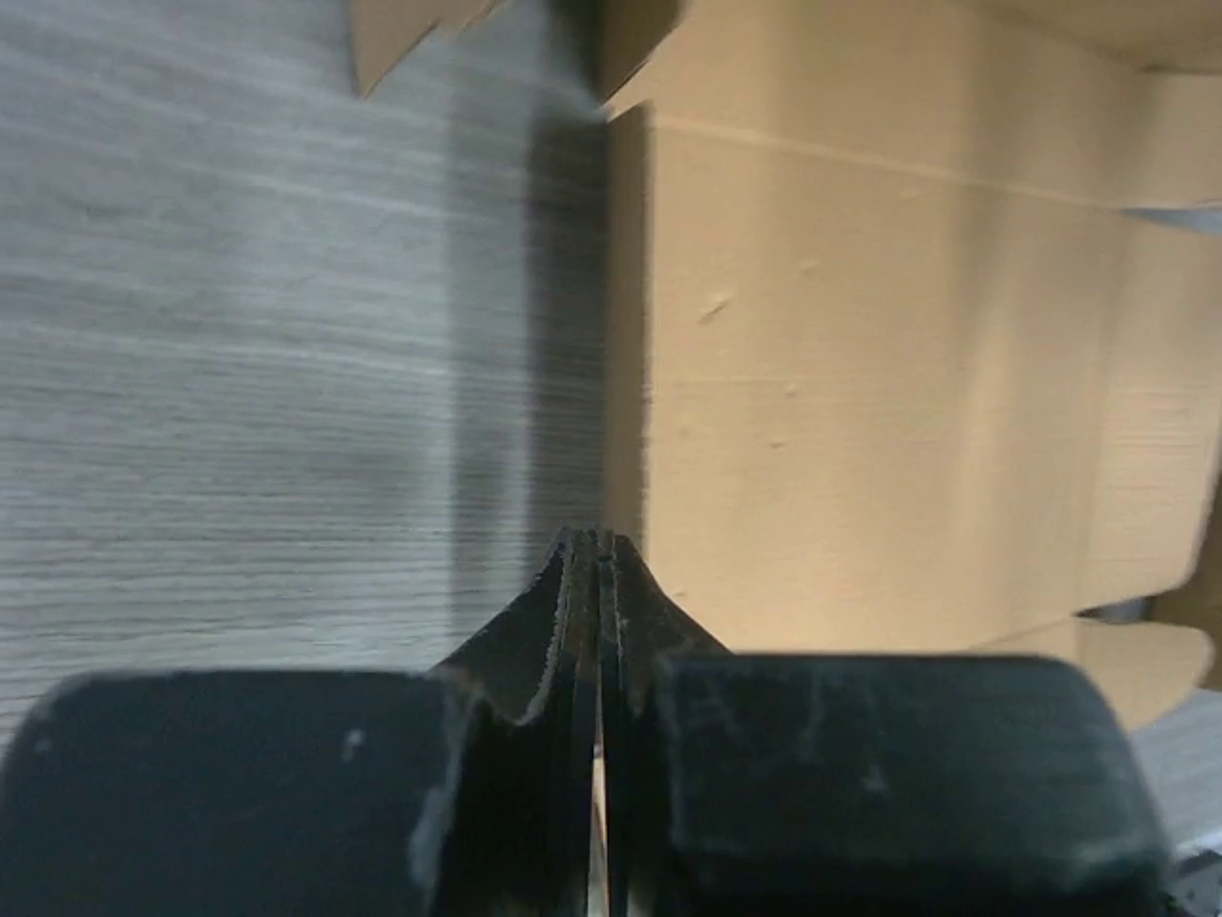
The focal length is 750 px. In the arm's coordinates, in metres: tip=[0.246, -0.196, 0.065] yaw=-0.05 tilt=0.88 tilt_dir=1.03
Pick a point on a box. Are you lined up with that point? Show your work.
Box: pixel (913, 377)
Spot straight below the gripper: (492, 509)
Error right in the picture ≈ 0.160 m
Error up in the picture ≈ 0.033 m
Picture right, in the arm's axes = (cos(yaw), sin(yaw)) = (cos(-0.05), sin(-0.05)) = (0.999, -0.050)
Picture up, in the arm's axes = (-sin(yaw), cos(yaw)) = (0.050, 0.999)
Move = error right · picture right + error up · picture up = 0.160 · (0.999, -0.050) + 0.033 · (0.050, 0.999) = (0.161, 0.025) m
New position = tip + move = (0.246, -0.196) + (0.161, 0.025) = (0.407, -0.171) m
Length of the move = √(0.161² + 0.025²) = 0.163 m
Lined up (within 0.02 m)? 0.163 ≥ 0.02, so no
